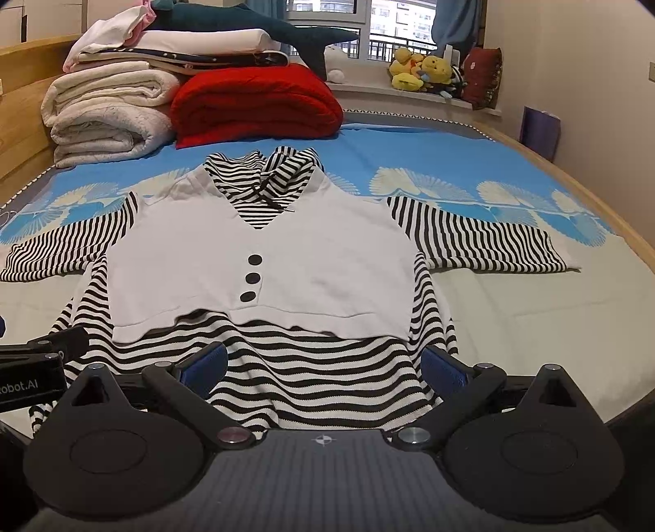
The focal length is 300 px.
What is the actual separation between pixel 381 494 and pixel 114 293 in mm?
431

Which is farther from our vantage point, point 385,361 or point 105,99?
point 105,99

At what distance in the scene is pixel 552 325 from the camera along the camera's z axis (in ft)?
1.144

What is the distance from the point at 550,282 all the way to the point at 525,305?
0.107 meters

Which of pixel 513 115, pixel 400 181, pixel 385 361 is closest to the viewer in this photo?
pixel 385 361

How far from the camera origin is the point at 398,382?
0.264m

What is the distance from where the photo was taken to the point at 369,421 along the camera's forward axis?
0.245 m

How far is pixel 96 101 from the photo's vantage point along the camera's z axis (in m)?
0.709

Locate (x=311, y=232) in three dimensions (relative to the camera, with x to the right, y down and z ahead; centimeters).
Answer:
(-2.3, -7.2, 49.2)

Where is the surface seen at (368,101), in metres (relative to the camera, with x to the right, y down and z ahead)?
(0.205, -0.835, 1.280)

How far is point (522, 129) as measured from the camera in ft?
3.779

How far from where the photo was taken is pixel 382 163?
775 mm

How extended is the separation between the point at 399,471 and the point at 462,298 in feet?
1.256

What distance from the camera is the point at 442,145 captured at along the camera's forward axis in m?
0.970

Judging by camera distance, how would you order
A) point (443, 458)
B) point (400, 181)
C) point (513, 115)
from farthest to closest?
point (513, 115)
point (400, 181)
point (443, 458)

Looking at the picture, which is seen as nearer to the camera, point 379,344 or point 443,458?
point 443,458

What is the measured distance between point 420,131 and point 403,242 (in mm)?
846

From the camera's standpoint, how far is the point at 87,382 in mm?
68

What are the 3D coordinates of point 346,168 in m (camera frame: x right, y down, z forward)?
(0.053, -0.269, 0.733)

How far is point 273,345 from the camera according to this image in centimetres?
30.9

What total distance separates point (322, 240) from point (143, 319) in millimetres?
285

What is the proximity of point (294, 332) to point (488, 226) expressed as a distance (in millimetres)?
438
